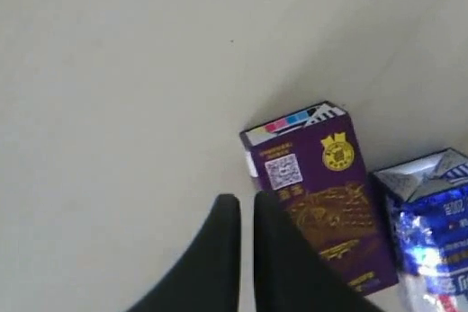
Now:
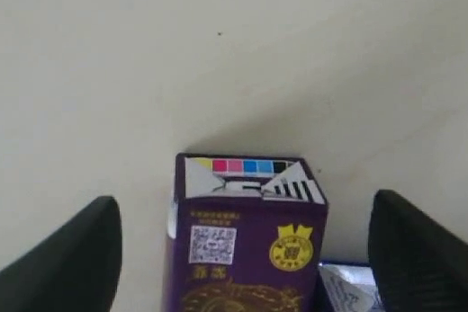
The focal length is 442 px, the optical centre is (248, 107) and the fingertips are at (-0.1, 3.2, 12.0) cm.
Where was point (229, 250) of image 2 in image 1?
[297, 170]
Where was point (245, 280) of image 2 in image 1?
[317, 189]
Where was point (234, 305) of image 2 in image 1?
[318, 210]
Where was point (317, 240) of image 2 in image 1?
[352, 140]
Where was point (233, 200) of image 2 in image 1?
[284, 135]
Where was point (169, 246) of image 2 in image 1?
[256, 184]
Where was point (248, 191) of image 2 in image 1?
[294, 129]
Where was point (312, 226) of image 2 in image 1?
[344, 130]
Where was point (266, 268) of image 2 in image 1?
[327, 173]
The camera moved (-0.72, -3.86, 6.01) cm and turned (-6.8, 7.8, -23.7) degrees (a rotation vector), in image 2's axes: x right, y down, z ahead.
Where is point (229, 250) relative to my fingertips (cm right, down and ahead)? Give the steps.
In image 1: (297, 170)
Lens distortion: small
Corrected for the turn = (297, 170) rotated by (6.8, -7.8, 23.7) degrees = (220, 120)
Disparity in y = 120 - 250 = -130 px
Pixels from centre = 120 - 107 = 13 px
Depth = (focal length * move down - pixels from centre * move ahead) / disparity = (442 * (-3.86) - 13 * 6.01) / (-130) = (-1706.12 - 78.13) / (-130) = -1784.25 / (-130) = 13.7 cm
Right of the camera = (x - centre x) * depth / focal length = (229 - 248) * 13.7 / 442 = -0.6 cm
Down from the camera = (y - centre y) * depth / focal length = (250 - 107) * 13.7 / 442 = 4.4 cm
Offset = (right, down, depth) - fingertips = (-0.6, 4.4, 13.7) - (-0.1, 3.2, 12.0) = (-0.5, 1.2, 1.7) cm
Is that point where the fingertips would close? no
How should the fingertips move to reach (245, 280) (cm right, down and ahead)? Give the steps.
In image 1: (317, 189)
Lens distortion: small
Corrected for the turn = (317, 189) rotated by (6.8, -7.8, 23.7) degrees = (230, 145)
Disparity in y = 145 - 280 = -135 px
Pixels from centre = 145 - 107 = 38 px
Depth = (focal length * move down - pixels from centre * move ahead) / disparity = (442 * (-3.86) - 38 * 6.01) / (-135) = (-1706.12 - 228.38) / (-135) = -1934.5 / (-135) = 14.3 cm
Right of the camera = (x - centre x) * depth / focal length = (245 - 248) * 14.3 / 442 = -0.1 cm
Down from the camera = (y - centre y) * depth / focal length = (280 - 107) * 14.3 / 442 = 5.6 cm
Offset = (right, down, depth) - fingertips = (-0.1, 5.6, 14.3) - (-0.1, 3.2, 12.0) = (0.0, 2.4, 2.3) cm
Is that point where the fingertips would close? no
